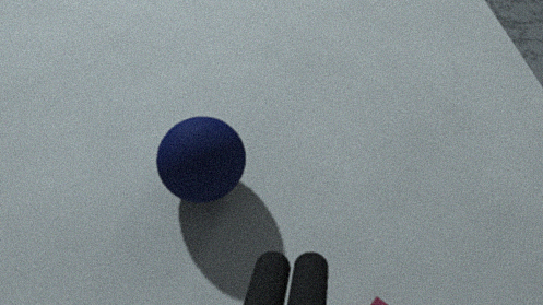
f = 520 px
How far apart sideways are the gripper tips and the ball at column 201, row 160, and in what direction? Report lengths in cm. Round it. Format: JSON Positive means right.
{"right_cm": -4}
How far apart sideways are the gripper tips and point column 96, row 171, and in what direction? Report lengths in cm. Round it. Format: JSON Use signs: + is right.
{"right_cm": -10}
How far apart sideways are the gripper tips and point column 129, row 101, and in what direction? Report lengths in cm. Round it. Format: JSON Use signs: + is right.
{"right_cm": -10}
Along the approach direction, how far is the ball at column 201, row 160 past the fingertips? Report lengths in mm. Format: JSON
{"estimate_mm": 50}
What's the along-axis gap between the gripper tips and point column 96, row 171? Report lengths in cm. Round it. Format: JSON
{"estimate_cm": 8}
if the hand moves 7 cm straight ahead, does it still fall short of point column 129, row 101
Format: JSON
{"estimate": true}
